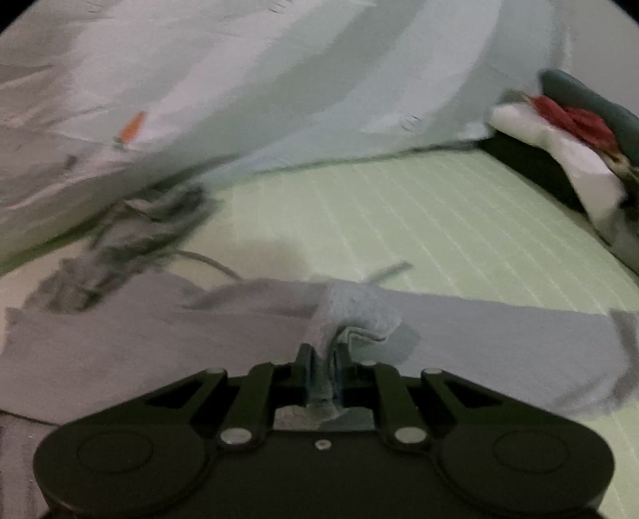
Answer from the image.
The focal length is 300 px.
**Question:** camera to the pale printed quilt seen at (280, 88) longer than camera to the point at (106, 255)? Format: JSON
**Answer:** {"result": true}

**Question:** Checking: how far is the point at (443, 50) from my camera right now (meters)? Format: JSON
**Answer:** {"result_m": 0.353}

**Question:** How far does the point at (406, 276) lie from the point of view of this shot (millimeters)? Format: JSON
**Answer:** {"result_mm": 274}

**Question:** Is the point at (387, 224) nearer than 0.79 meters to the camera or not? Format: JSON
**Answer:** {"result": true}

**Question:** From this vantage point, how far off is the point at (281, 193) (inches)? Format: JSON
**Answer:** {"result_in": 16.2}

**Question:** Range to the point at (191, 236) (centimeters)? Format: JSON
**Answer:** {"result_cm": 35.5}

